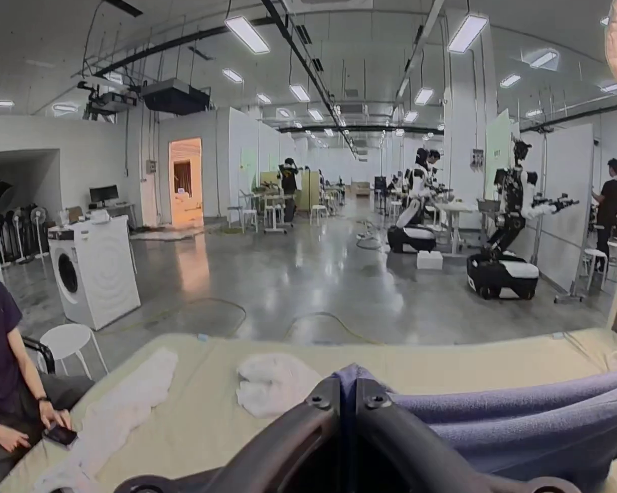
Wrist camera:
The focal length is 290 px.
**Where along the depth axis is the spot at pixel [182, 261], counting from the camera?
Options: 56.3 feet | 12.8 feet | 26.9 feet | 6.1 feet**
12.8 feet

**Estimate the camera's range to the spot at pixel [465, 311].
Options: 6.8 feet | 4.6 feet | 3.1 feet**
6.8 feet

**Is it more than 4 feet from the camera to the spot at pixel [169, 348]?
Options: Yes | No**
No

